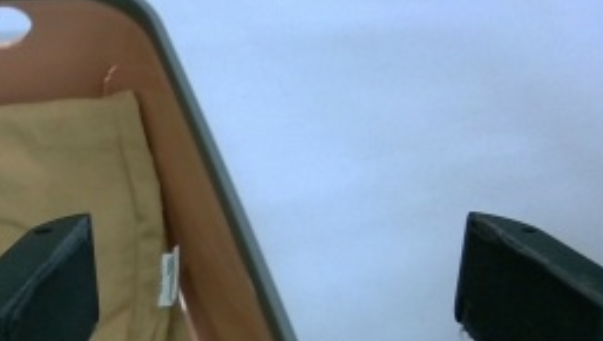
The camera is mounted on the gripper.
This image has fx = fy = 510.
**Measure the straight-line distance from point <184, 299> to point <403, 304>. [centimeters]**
My estimate is 13.1 cm.

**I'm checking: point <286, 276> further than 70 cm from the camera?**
nope

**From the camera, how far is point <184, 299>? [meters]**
Looks like 0.245 m.

